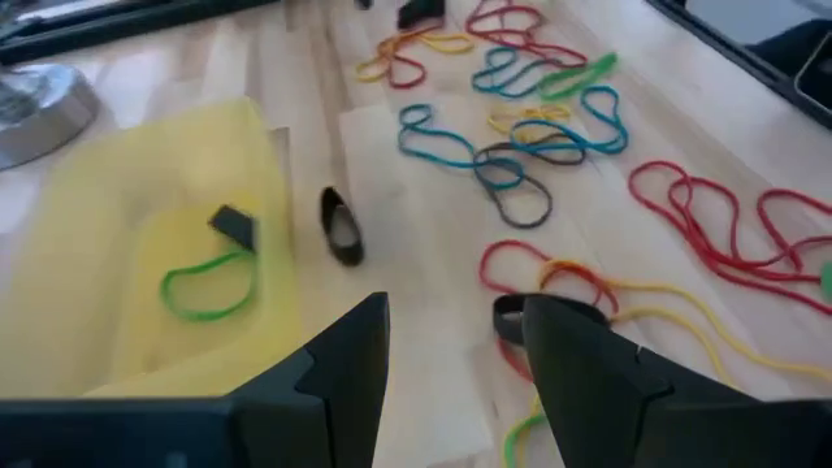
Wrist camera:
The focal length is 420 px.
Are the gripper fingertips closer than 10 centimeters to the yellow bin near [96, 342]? No.
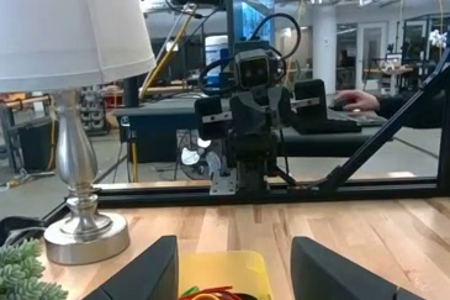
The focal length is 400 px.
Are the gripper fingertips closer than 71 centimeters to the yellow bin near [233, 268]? Yes.
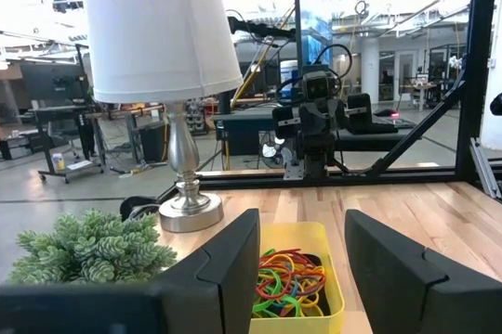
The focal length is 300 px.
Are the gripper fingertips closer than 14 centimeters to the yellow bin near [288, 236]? No.
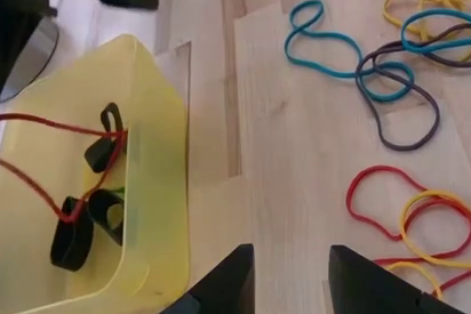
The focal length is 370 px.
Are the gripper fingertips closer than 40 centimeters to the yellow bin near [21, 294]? Yes.
